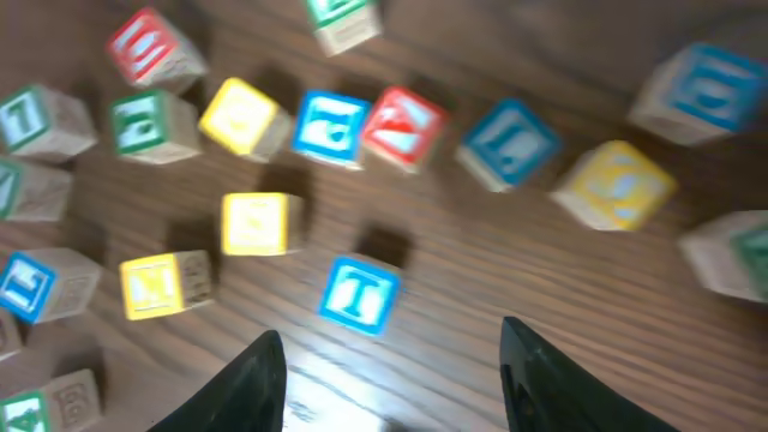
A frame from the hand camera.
How deep is the blue cube at pixel (364, 281) relative to the fingertips, in the gripper's pointing direction? Answer: approx. 0.081 m
Would the gripper have to move left or right to meet the yellow cube at pixel (259, 215)? Answer: left
State the gripper-frame displacement from the fingertips to the yellow block at pixel (241, 112). Answer: left 0.070 m, up 0.037 m and forward 0.124 m
How far must the arm move sideways so the gripper is aligned with the blue cube at pixel (364, 281)? Answer: left 0.008 m
What's the approach distance from the fingertips to the yellow cube at pixel (259, 215)? Answer: approx. 0.100 m
